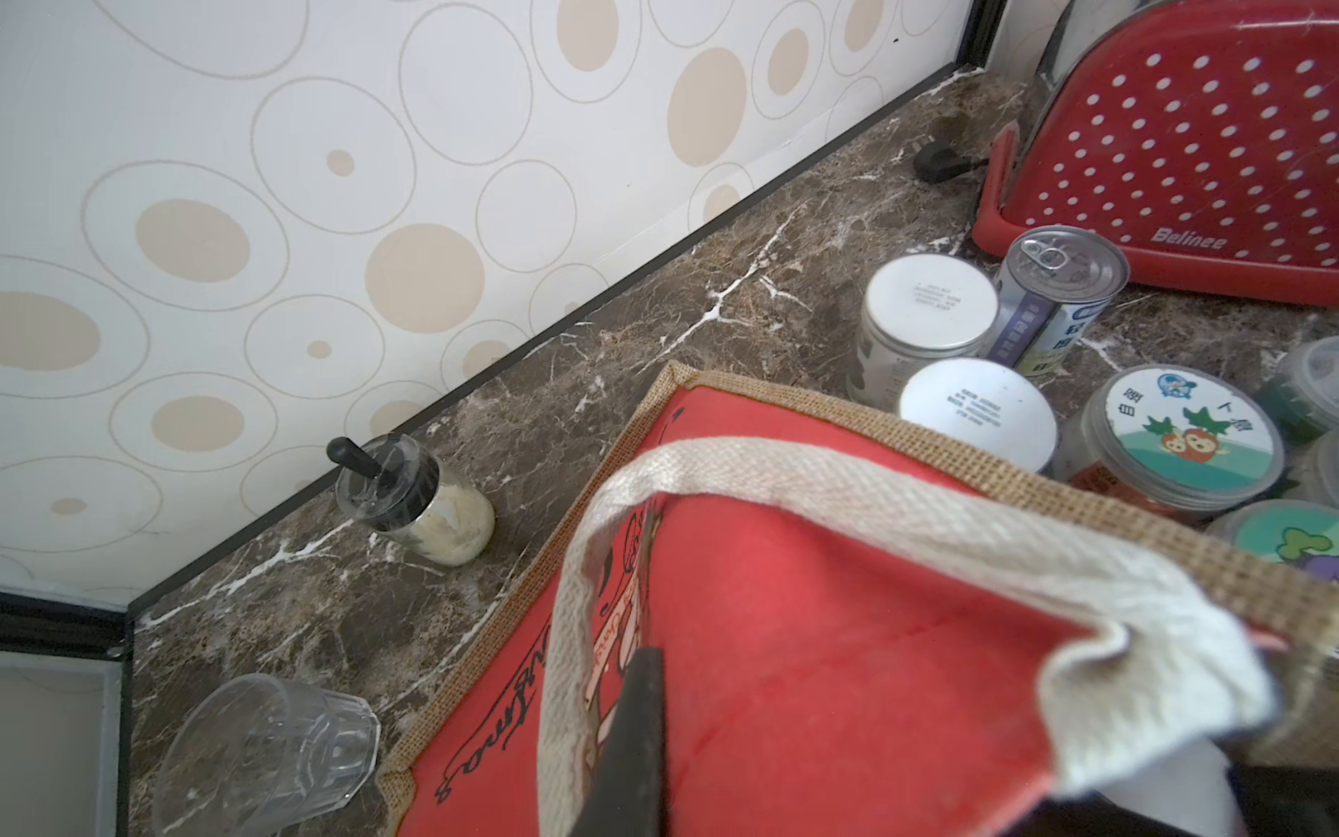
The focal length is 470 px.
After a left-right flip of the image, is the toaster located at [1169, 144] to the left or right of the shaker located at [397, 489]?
left
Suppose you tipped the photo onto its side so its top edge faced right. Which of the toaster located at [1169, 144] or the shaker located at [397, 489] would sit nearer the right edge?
the toaster
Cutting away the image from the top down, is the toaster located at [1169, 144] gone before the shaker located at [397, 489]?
yes
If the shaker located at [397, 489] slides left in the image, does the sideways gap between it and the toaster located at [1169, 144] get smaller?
no
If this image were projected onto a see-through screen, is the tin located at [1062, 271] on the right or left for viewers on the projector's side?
right
